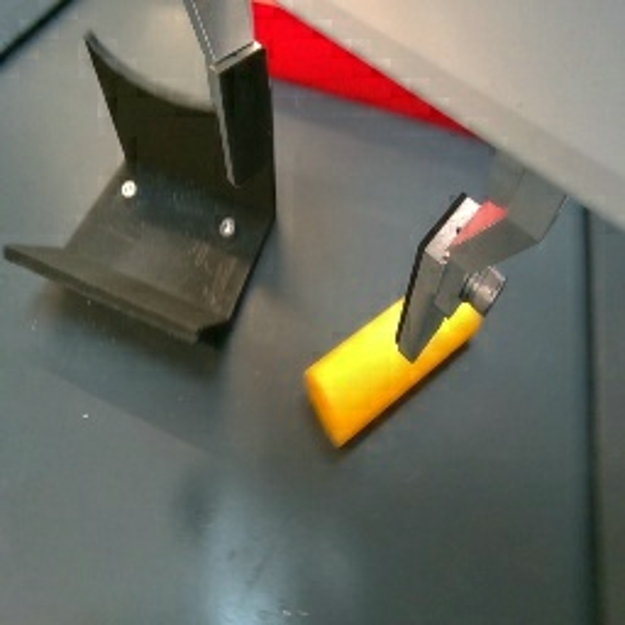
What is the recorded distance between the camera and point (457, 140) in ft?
1.012

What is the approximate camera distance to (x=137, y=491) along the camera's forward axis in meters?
0.190

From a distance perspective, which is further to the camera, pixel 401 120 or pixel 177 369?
pixel 401 120

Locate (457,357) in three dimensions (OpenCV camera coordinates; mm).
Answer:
(90, 20, 225)

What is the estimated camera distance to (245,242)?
0.250m

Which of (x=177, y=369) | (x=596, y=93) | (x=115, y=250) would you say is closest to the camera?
(x=596, y=93)

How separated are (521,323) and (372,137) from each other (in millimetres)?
154

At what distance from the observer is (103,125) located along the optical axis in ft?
1.009

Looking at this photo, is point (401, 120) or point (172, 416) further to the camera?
point (401, 120)

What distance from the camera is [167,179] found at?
27.2 centimetres

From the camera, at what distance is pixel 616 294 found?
0.741ft

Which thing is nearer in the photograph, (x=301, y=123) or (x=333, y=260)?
(x=333, y=260)

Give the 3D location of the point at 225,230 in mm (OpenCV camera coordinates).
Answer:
(-52, -40, 249)

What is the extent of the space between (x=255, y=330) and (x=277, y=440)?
0.053 m

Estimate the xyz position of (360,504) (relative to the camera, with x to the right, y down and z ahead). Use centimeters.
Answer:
(2.7, 7.2, 19.0)

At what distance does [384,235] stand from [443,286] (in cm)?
15.9

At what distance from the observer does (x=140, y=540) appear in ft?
0.595

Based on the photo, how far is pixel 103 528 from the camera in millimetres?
183

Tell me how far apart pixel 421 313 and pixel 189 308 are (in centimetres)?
14.1

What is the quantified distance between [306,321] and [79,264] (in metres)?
0.136

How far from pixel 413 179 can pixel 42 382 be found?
10.40 inches

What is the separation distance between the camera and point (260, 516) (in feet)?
0.614

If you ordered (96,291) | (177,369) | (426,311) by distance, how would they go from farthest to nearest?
1. (177,369)
2. (96,291)
3. (426,311)
